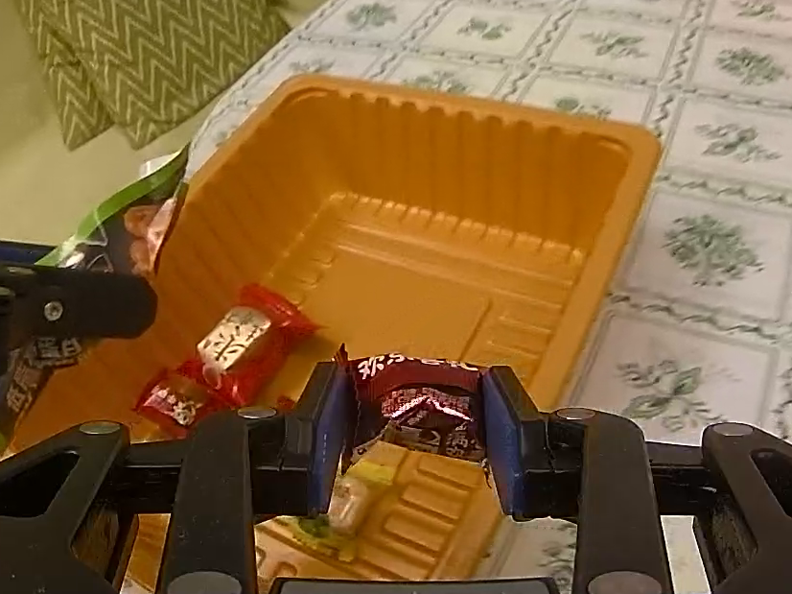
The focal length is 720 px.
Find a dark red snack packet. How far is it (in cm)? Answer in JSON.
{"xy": [242, 354], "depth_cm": 31.6}
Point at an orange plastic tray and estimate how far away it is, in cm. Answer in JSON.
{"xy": [428, 225], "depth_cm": 39.6}
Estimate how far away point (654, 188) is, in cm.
38.3
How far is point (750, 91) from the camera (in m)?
0.430
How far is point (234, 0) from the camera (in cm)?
120.6
